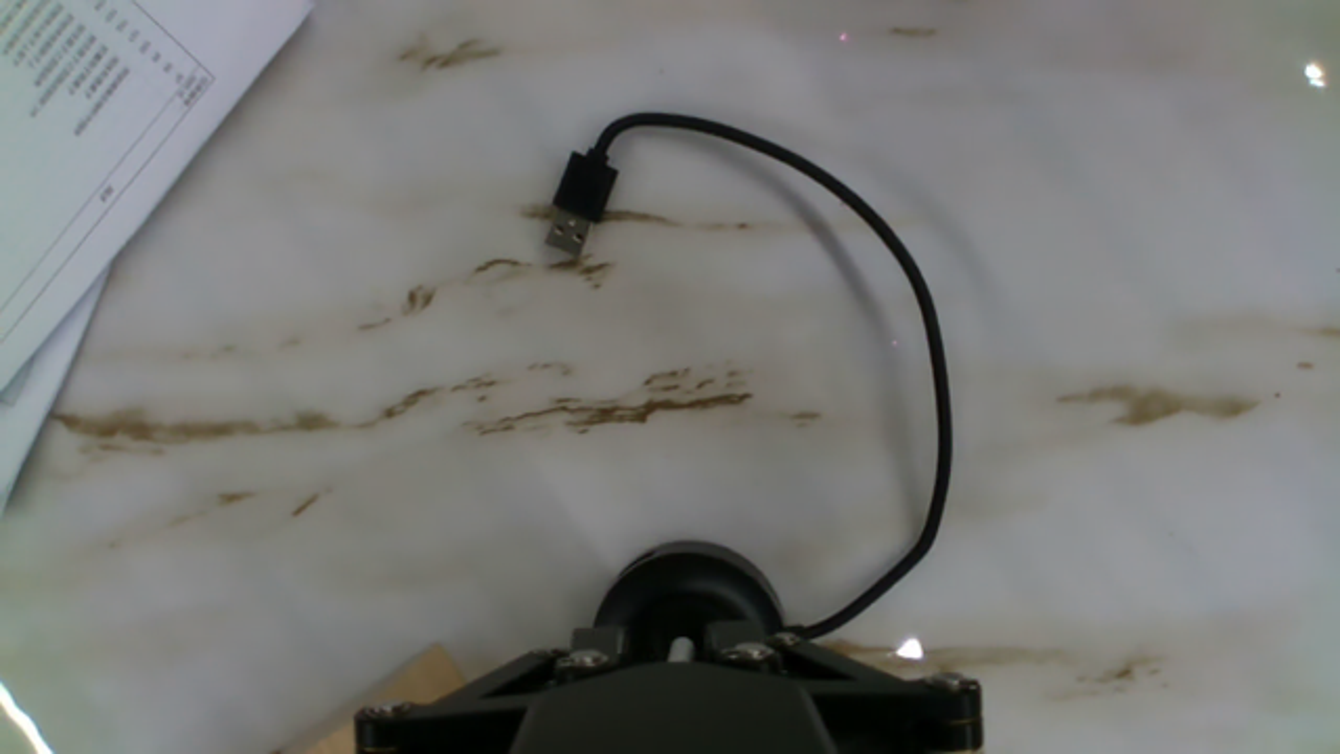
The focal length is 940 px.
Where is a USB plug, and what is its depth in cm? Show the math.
Pixel: (589, 176)
Opposite edges: (563, 251), (596, 156)
Apparent size = sqrt((596 - 563)^2 + (251 - 156)^2) = 101 px
Real size: about 3.1 cm
Depth = focal length * real size / apparent size = 940 * 3.1 / 101 = 28.9 cm
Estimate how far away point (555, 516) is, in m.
0.30
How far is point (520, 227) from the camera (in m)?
0.30
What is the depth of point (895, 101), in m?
0.28
